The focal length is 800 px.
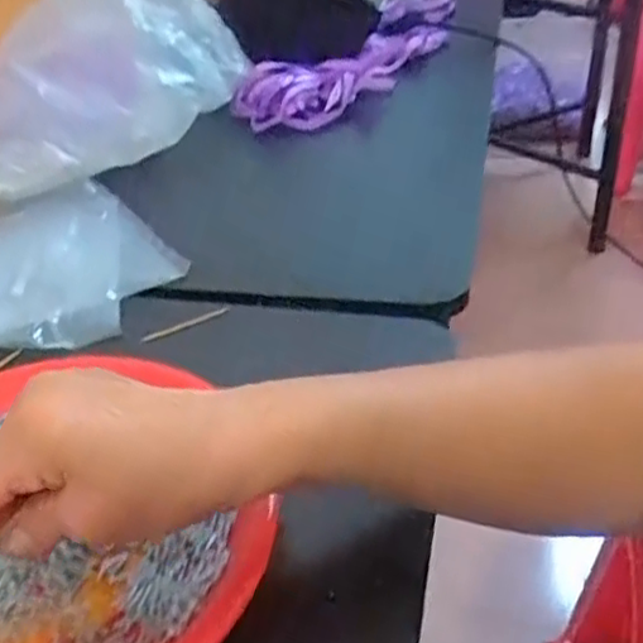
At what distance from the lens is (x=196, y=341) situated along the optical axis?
0.548m

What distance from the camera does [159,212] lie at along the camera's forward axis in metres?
0.893

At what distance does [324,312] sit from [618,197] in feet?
6.190

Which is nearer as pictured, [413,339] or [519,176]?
[413,339]

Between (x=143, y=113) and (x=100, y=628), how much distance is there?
0.486m

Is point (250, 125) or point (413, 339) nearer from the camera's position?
point (413, 339)

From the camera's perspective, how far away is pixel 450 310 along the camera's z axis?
546 millimetres

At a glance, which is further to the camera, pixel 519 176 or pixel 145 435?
pixel 519 176

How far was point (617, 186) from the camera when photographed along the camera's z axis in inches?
85.69

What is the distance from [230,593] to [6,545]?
0.096 metres

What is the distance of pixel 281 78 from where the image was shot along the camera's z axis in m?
0.789

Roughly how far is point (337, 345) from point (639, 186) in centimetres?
188.0

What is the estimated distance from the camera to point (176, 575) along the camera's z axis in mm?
363

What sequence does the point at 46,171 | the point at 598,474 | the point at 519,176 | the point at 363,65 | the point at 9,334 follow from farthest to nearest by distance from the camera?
the point at 519,176, the point at 363,65, the point at 46,171, the point at 9,334, the point at 598,474

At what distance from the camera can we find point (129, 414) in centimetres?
30.0

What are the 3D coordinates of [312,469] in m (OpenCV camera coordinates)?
(-0.004, 0.059, 0.322)

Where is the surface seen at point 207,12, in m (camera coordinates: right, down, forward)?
(-0.111, -0.301, 0.774)

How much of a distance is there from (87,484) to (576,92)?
230.5cm

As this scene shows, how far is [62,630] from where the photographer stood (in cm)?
34.4

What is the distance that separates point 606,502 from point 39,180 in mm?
492

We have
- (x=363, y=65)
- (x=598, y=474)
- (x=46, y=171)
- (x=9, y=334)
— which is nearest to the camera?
(x=598, y=474)

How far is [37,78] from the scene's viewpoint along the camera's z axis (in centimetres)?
68.3

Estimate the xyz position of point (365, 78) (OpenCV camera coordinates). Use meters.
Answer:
(0.045, -0.251, 0.837)
